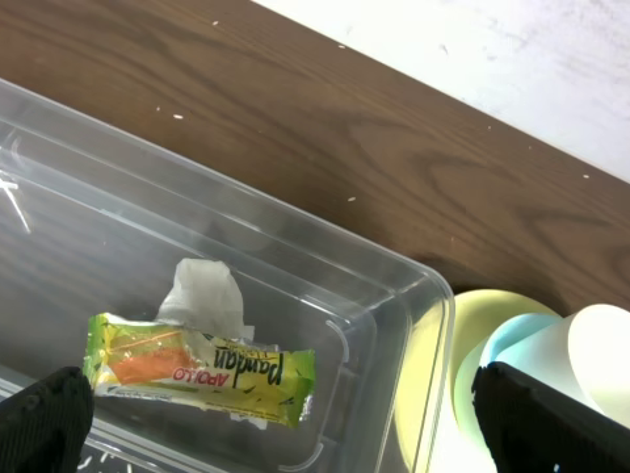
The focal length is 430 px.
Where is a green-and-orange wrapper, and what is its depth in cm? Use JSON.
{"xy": [152, 360], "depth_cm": 24.2}
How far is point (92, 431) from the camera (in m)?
0.24
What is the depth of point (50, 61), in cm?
35.7
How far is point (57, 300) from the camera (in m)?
0.28
